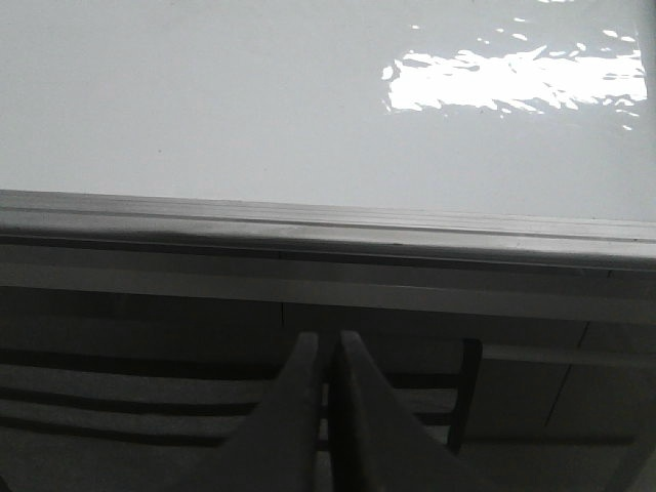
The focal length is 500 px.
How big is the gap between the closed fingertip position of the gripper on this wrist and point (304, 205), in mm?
136

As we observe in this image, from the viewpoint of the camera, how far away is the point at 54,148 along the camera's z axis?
255mm

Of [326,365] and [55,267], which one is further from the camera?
[55,267]

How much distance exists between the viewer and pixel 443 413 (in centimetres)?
38.2

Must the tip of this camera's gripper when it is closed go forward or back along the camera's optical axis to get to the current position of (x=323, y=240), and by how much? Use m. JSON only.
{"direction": "forward", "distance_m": 0.118}

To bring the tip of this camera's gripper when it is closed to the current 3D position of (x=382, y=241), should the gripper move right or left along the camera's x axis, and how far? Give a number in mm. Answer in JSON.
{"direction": "right", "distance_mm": 26}

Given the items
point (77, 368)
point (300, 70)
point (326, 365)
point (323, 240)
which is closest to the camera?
point (326, 365)

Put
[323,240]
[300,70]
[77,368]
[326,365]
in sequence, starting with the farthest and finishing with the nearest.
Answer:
[77,368]
[300,70]
[323,240]
[326,365]

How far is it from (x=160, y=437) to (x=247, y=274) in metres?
0.245

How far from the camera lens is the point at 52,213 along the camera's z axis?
24.8 cm

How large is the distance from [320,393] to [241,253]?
0.531ft

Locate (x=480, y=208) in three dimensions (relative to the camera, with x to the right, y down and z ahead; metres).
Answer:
(0.072, -0.008, 0.240)

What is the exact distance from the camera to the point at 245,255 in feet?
0.806

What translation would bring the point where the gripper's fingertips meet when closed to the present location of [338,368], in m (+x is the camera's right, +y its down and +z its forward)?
(0.002, -0.006, -0.020)

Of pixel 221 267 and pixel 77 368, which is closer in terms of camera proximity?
pixel 221 267

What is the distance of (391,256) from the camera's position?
9.32 inches

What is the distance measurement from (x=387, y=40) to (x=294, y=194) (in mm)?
90

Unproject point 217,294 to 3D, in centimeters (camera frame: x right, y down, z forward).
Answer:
(-6.1, 3.8, 27.7)

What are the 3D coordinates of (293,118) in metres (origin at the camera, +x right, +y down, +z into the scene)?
(-0.017, -0.053, 0.251)

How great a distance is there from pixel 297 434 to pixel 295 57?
0.215 m

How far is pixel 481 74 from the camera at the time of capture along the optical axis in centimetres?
24.9

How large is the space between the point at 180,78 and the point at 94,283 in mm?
120

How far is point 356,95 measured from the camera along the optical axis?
251 mm

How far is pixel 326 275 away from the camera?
25.0cm

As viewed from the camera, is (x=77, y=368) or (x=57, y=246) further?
(x=77, y=368)

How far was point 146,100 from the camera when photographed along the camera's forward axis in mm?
256

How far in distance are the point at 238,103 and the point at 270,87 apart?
1.8 centimetres
